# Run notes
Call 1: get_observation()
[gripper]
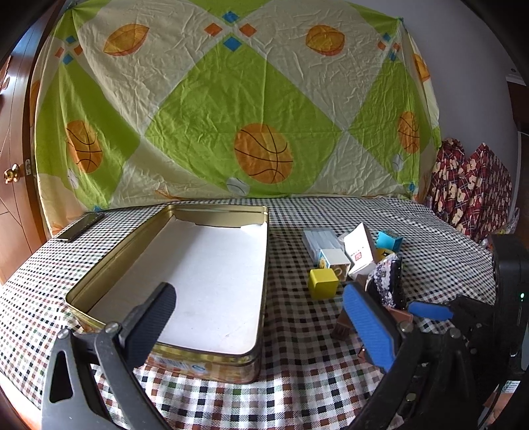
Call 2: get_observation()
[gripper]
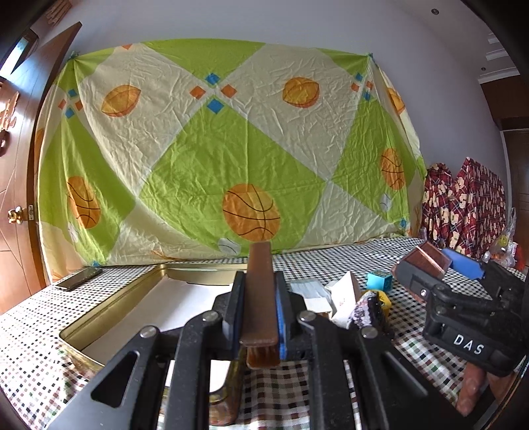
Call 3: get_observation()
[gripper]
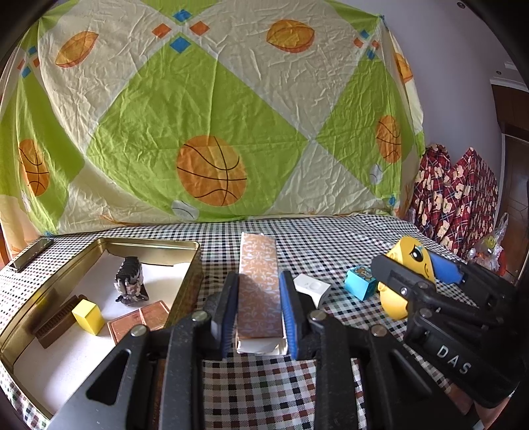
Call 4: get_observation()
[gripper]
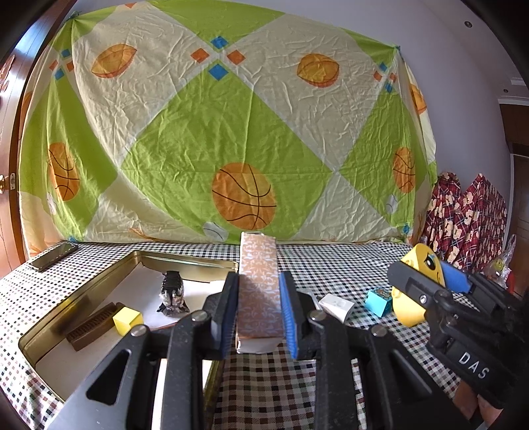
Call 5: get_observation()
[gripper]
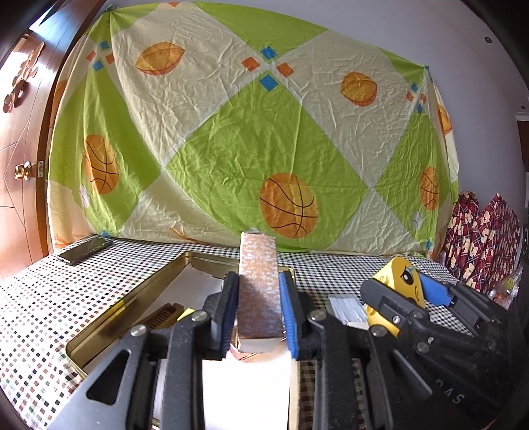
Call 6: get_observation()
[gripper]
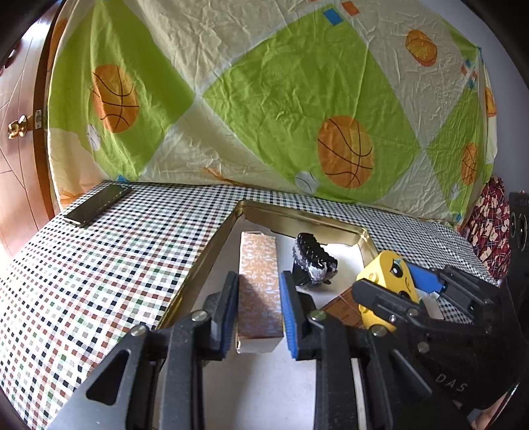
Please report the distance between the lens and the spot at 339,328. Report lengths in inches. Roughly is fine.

3 inches.

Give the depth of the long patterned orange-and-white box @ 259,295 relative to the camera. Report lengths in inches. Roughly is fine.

4 inches.

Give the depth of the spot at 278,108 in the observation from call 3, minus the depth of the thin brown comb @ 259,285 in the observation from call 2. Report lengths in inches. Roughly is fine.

12 inches.

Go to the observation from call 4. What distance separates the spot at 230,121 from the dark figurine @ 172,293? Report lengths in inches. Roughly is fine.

15 inches.

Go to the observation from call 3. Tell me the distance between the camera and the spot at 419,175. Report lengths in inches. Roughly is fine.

24 inches.

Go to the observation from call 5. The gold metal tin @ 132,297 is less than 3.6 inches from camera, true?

No.

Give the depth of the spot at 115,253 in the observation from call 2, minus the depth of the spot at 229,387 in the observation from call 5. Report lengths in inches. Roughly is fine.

13 inches.

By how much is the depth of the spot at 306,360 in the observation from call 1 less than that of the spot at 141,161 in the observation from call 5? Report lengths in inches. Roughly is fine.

11 inches.

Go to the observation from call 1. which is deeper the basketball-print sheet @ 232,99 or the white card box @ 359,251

The basketball-print sheet.

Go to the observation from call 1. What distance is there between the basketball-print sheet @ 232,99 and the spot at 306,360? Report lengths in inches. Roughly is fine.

20 inches.

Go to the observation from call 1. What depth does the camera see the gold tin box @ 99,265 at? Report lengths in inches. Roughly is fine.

7 inches.

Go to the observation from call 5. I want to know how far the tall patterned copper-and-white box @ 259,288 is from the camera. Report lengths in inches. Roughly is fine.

5 inches.

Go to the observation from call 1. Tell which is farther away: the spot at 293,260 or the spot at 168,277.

The spot at 293,260.

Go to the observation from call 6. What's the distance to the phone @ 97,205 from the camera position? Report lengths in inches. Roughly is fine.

12 inches.

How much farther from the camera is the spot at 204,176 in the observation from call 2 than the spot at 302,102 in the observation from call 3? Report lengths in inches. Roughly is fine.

4 inches.

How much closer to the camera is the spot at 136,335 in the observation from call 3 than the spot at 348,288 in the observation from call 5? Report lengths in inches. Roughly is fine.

12 inches.

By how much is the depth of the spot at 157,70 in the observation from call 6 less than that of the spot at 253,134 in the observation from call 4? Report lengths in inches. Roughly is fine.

6 inches.

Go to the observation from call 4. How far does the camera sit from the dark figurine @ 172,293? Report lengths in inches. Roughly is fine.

9 inches.

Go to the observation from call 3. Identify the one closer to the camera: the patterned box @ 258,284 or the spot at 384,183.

The patterned box @ 258,284.

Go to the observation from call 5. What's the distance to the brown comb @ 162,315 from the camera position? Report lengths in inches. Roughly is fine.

8 inches.

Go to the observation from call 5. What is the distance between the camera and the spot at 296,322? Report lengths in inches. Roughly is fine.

3 inches.

